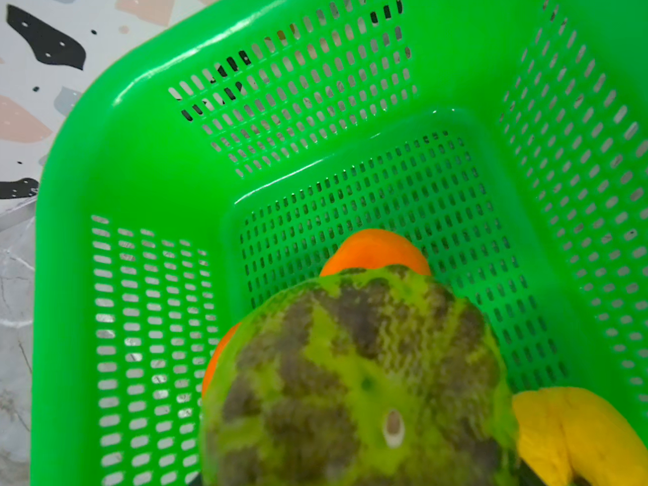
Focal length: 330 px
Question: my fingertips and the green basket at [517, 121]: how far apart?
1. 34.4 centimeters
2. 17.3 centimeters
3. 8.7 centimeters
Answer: 2.

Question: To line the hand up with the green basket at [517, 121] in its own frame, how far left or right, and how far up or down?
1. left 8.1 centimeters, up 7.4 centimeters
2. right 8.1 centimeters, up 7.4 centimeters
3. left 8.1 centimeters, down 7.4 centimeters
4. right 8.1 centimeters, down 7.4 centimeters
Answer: 2.

